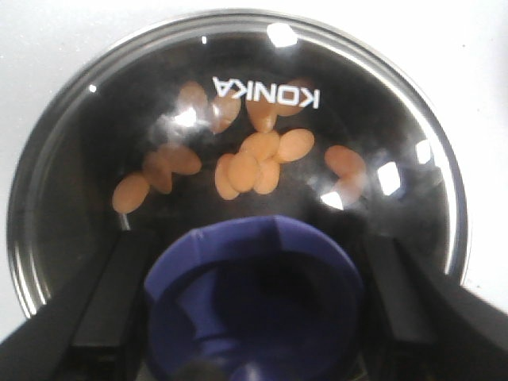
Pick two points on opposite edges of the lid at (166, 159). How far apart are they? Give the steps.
True size ~ 18.4 cm
Opposite edges: (16, 171), (444, 137)
Apparent size = sqrt((444 - 16)**2 + (171 - 137)**2) = 429 px
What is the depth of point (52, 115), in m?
0.142
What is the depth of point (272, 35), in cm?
18.8
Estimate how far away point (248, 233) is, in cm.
9.1
